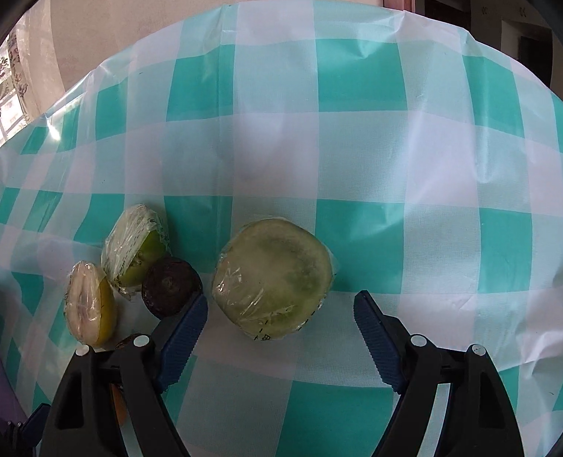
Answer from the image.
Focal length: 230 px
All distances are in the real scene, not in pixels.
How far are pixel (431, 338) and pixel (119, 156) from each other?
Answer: Approx. 27.9 cm
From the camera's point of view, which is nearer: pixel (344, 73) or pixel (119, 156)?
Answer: Pixel (344, 73)
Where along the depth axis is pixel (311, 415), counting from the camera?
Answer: Approx. 8.6 cm
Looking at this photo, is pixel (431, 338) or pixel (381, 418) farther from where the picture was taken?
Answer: Pixel (431, 338)
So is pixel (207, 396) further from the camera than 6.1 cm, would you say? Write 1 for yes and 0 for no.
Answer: 1
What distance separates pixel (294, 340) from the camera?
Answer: Approx. 11.6 cm
